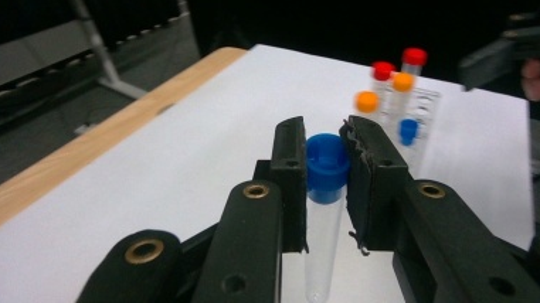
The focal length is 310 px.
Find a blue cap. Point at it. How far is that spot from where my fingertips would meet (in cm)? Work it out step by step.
Where the fingertips would meet: at (322, 154), depth ≈ 11.4 cm
Blue cap: at (328, 163), depth ≈ 9.6 cm
Forward = object depth − fingertip depth = 9.6 − 11.4 = -1.8 cm
Right of the fingertips ≈ 0.0 cm
Down from the fingertips ≈ 0.2 cm
Total distance = √(forward² + right² + down²) = √((-1.8)² + 0.0² + 0.2²) = 1.8 cm
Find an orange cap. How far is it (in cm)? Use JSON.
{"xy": [367, 99], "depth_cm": 28.1}
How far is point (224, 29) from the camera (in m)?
1.414
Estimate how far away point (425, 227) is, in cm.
5.8
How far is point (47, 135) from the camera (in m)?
1.422
